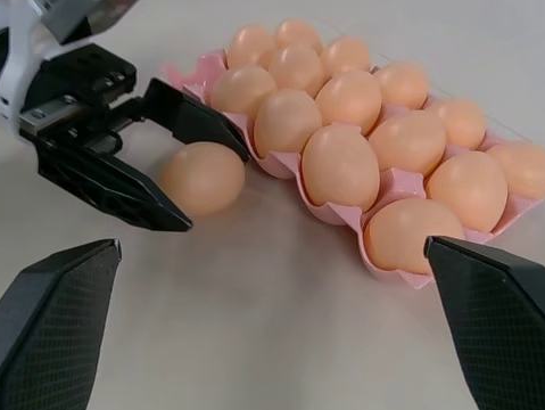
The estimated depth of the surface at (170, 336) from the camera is twenty centimetres.
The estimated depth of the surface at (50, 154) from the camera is twenty centimetres.
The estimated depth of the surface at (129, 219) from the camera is twenty-two centimetres.
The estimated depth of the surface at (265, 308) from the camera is twenty-two centimetres.
